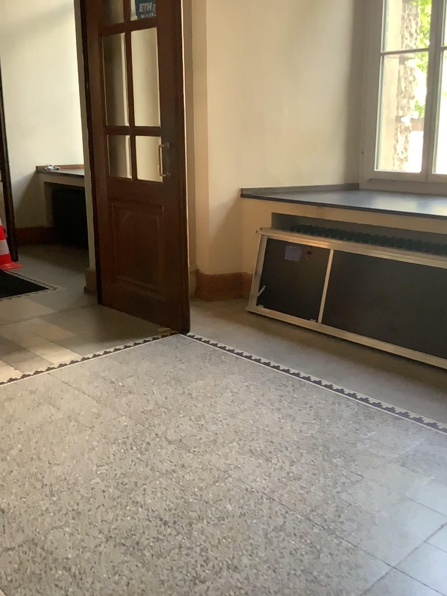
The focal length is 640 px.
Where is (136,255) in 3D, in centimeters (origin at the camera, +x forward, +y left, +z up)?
(481, 65, 32)

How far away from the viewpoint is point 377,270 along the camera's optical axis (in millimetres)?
4305

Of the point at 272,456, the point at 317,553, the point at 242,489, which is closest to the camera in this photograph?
the point at 317,553

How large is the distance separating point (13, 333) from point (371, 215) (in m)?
2.66

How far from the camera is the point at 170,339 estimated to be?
446 cm

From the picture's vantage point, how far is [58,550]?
2.29m

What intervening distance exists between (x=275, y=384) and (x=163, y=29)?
7.95 ft

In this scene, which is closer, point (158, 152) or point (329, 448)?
point (329, 448)

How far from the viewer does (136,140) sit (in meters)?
4.64

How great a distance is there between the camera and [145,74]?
14.7 feet

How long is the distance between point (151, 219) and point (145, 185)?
0.81 ft

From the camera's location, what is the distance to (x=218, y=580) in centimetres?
214

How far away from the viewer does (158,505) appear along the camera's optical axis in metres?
2.56

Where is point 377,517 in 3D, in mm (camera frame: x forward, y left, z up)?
(2464, -587, -832)

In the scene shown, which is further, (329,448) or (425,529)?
(329,448)

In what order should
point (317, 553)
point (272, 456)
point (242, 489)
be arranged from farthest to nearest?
point (272, 456) → point (242, 489) → point (317, 553)

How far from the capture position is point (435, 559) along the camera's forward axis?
2.23 meters

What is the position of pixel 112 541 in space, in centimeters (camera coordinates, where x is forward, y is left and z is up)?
(234, 39, -87)

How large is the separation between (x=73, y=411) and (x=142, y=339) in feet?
3.79

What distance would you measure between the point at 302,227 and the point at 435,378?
5.32 feet

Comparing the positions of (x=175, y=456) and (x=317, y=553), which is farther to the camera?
(x=175, y=456)

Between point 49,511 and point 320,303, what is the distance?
2.65 m

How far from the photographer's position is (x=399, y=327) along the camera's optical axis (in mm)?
4196
